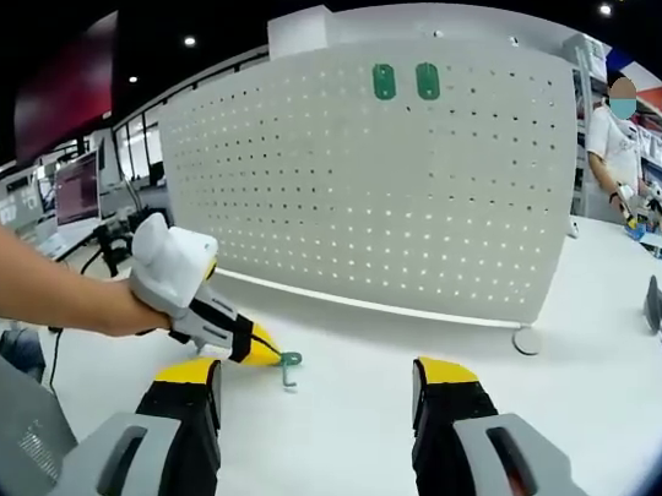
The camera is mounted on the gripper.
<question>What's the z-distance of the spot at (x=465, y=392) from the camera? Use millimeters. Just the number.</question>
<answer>70</answer>
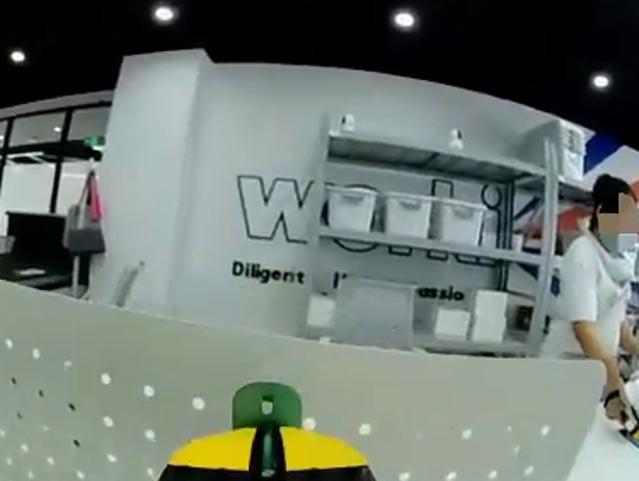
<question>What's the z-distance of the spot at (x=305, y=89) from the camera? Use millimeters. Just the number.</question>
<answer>2614</answer>
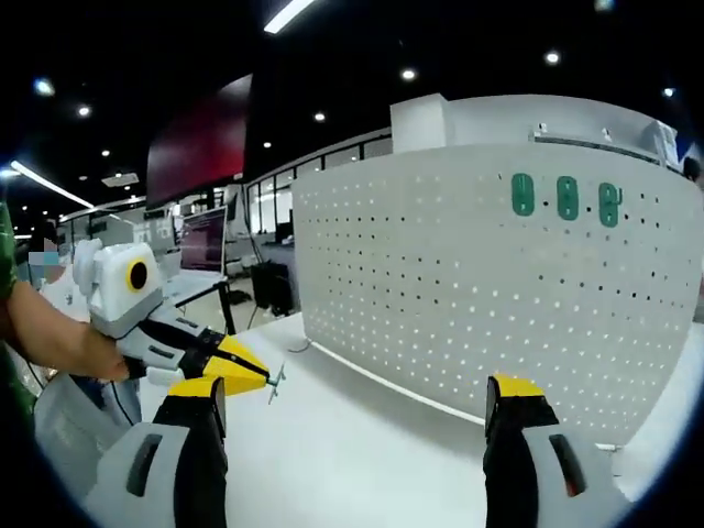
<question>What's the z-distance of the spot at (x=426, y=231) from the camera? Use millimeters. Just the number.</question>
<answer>275</answer>
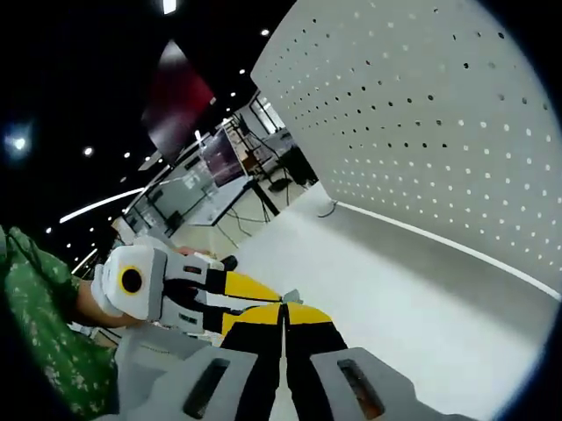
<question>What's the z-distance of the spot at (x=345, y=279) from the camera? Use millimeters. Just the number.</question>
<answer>272</answer>
